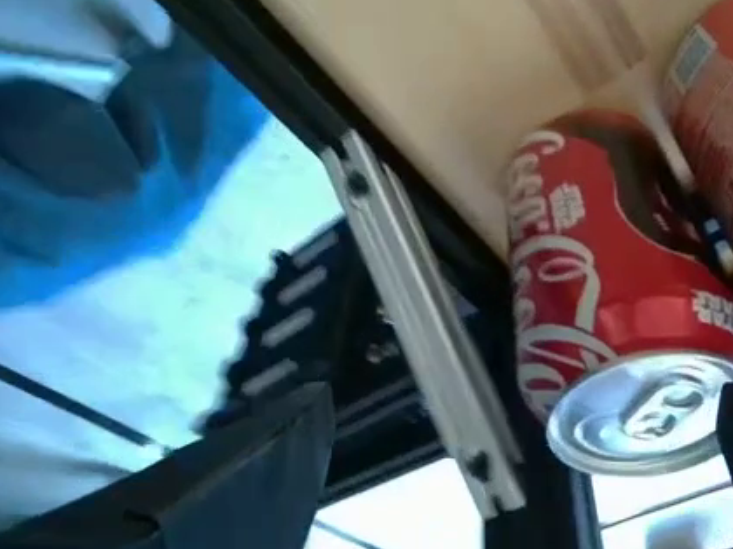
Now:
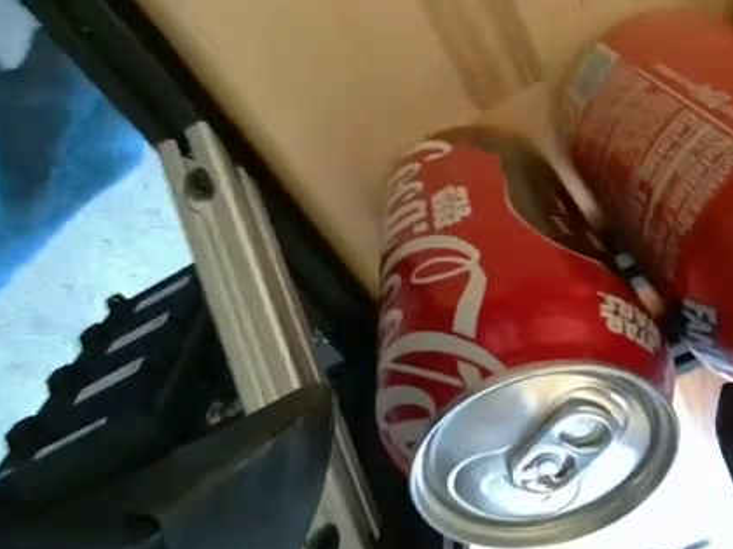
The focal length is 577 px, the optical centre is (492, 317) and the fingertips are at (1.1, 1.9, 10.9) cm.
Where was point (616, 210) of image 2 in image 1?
[711, 194]
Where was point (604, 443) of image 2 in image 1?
[697, 404]
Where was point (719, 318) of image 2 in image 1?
out of view
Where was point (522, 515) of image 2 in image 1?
[635, 453]
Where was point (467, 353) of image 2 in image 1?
[587, 343]
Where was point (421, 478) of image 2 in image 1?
[555, 430]
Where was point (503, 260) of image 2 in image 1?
[613, 265]
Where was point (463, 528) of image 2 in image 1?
[588, 463]
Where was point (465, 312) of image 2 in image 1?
[584, 311]
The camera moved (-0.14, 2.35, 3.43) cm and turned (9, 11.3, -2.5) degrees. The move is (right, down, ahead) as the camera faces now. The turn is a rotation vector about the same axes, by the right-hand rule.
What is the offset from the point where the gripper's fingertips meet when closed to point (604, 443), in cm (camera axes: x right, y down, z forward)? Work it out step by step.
In image 1: (697, 404)
Lens distortion: small
Without the rotation = (697, 404) rotated by (-9, -11.3, 2.5) degrees = (575, 500)
Disparity in y = 500 - 443 = 57 px
Pixels from centre = 500 - 317 = 183 px
Depth = (focal length * move down - pixels from centre * move ahead) / disparity = (577 * 2.35 - 183 * 3.43) / 57 = (1355.95 - 627.69) / 57 = 728.26 / 57 = 12.8 cm
Right of the camera = (x - centre x) * depth / focal length = (604 - 492) * 12.8 / 577 = 2.5 cm
Down from the camera = (y - centre y) * depth / focal length = (443 - 317) * 12.8 / 577 = 2.8 cm
Offset = (right, down, depth) - fingertips = (2.5, 2.8, 12.8) - (1.1, 1.9, 10.9) = (1.4, 0.9, 1.9) cm
Between the fingers? maybe
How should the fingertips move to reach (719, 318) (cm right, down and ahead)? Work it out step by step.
In image 1: out of view, so can't triangulate
Depth ~ 11.6 cm
Right of the camera = (x - centre x) * depth / focal length = (719 - 492) * 11.6 / 577 = 4.6 cm
Down from the camera = (y - centre y) * depth / focal length = (318 - 317) * 11.6 / 577 = 0.0 cm
Offset = (right, down, depth) - fingertips = (4.6, 0.0, 11.6) - (1.1, 1.9, 10.9) = (3.5, -1.9, 0.7) cm
Between the fingers? maybe
